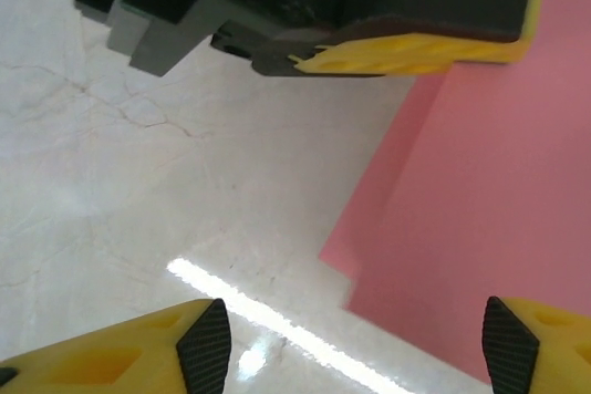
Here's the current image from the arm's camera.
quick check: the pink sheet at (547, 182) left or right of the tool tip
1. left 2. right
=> 2
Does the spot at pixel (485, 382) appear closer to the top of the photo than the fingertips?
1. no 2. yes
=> 1
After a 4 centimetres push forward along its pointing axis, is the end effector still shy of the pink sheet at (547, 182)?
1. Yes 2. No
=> 1
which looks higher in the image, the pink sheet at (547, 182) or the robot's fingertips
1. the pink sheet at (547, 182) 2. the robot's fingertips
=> 1
